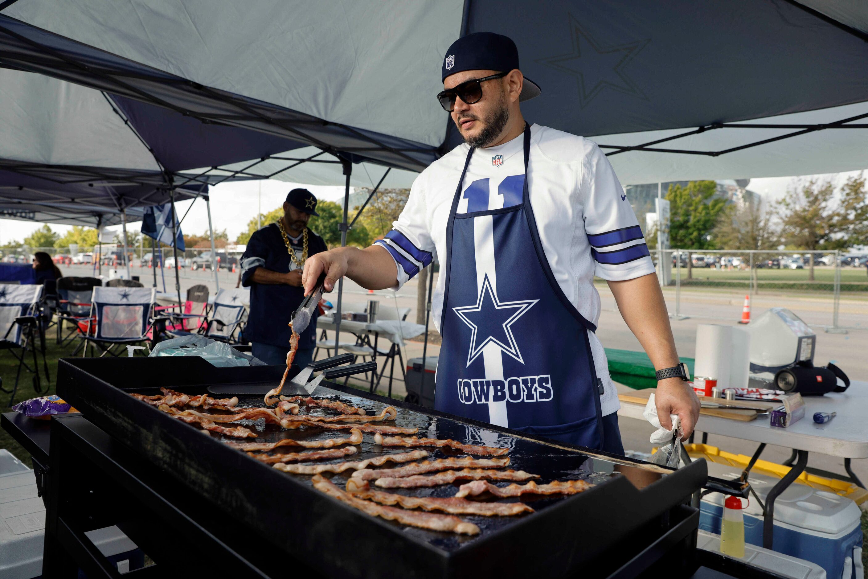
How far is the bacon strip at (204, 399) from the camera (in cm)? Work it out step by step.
Opposite edges: (162, 394), (237, 403)
Real size ≈ 23.5 cm
Size in pixels = √((237 - 162)² + (403 - 394)²) = 76 px
Focal length ≈ 550 px
Distance from the camera = focal length · real size / size in pixels = 550 · 23.5 / 76 = 170.1 cm
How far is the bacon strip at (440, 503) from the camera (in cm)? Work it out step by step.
Opposite edges: (346, 485), (531, 512)
Real size ≈ 32.6 cm
Size in pixels = √((531 - 346)² + (512 - 485)²) = 187 px
Distance from the camera = focal length · real size / size in pixels = 550 · 32.6 / 187 = 95.9 cm
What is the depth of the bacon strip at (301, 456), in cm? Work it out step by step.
Opposite edges: (254, 458), (356, 451)
Real size ≈ 23.1 cm
Size in pixels = √((356 - 254)² + (458 - 451)²) = 102 px
Distance from the camera = focal length · real size / size in pixels = 550 · 23.1 / 102 = 124.6 cm
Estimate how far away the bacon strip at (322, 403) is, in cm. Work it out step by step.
Opposite edges: (280, 395), (365, 413)
Real size ≈ 28.1 cm
Size in pixels = √((365 - 280)² + (413 - 395)²) = 87 px
Distance from the camera = focal length · real size / size in pixels = 550 · 28.1 / 87 = 177.6 cm
